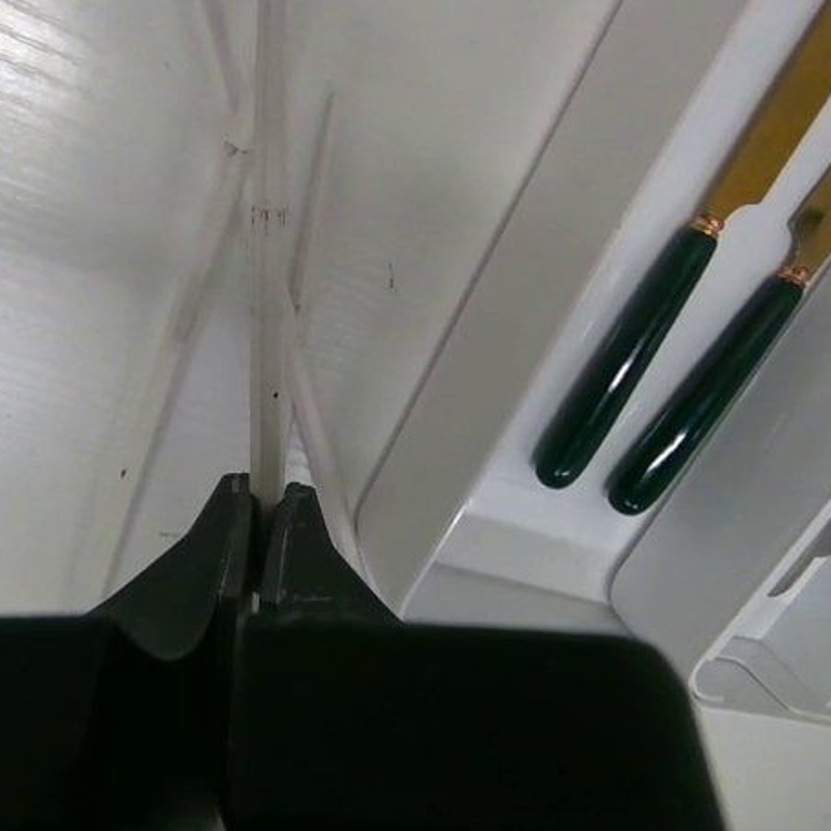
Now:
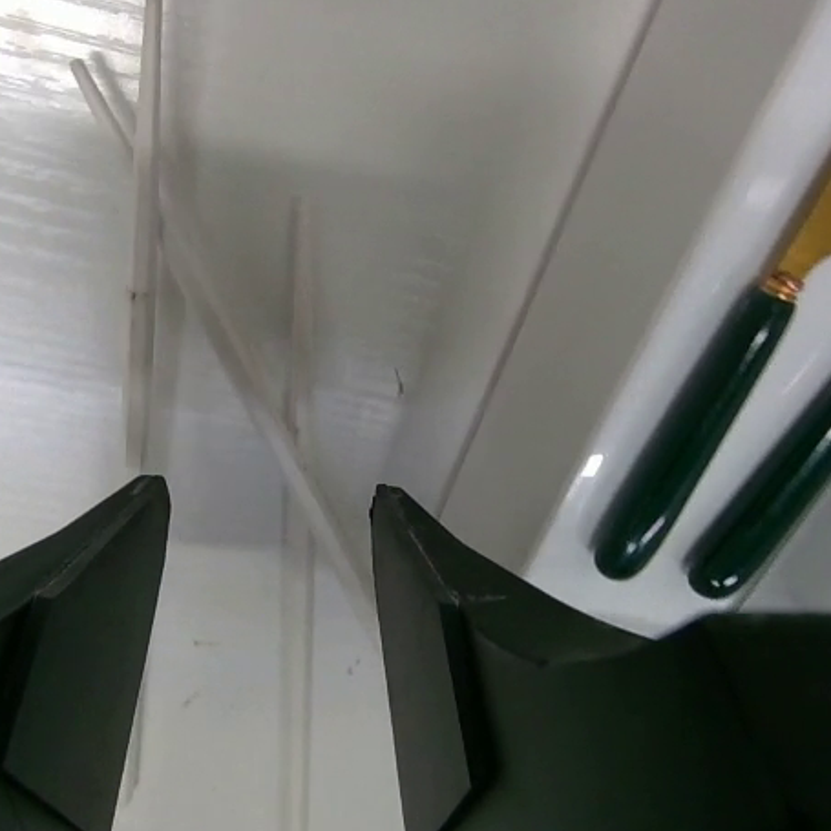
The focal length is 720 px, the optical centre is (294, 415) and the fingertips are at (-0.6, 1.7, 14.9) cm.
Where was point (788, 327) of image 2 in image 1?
[710, 258]
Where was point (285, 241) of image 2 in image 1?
[319, 122]
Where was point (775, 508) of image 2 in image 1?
[685, 431]
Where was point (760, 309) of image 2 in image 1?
[690, 243]
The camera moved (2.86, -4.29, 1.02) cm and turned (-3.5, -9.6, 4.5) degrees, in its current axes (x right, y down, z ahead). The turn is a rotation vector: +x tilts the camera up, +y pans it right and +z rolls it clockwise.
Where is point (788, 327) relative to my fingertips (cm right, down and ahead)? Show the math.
Same point in image 1: (710, 258)
Lens distortion: small
Corrected for the turn = (710, 258) rotated by (3.5, 9.6, -4.5) degrees = (882, 146)
Parallax in y = 146 - 327 = -181 px
Pixels from centre = 146 - 415 = -269 px
Depth = (focal length · move down - pixels from centre · move ahead) / parallax = (720 · (-4.29) - (-269) · 1.02) / (-181) = (-3088.8 - (-274.38)) / (-181) = -2814.42 / (-181) = 15.5 cm
Right of the camera ≈ 10.8 cm
Down from the camera ≈ -1.9 cm
Offset = (right, down, depth) - fingertips = (10.8, -1.9, 15.5) - (-0.6, 1.7, 14.9) = (11.4, -3.6, 0.6) cm
Would closing now pinch that exact spot? no
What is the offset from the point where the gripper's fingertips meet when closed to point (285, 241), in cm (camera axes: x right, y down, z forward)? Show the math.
Same point in image 1: (319, 122)
Lens distortion: small
Corrected for the turn = (319, 122) rotated by (3.5, 9.6, -4.5) degrees = (418, 58)
Parallax in y = 58 - 241 = -183 px
Pixels from centre = 58 - 415 = -357 px
Depth = (focal length · move down - pixels from centre · move ahead) / parallax = (720 · (-4.29) - (-357) · 1.02) / (-183) = (-3088.8 - (-364.14)) / (-183) = -2724.66 / (-183) = 14.9 cm
Right of the camera = (x - centre x) · depth / focal length = (285 - 294) · 14.9 / 720 = -0.2 cm
Down from the camera = (y - centre y) · depth / focal length = (241 - 415) · 14.9 / 720 = -3.6 cm
Offset = (right, down, depth) - fingertips = (-0.2, -3.6, 14.9) - (-0.6, 1.7, 14.9) = (0.4, -5.3, 0.0) cm
Would closing now pinch that exact spot? no
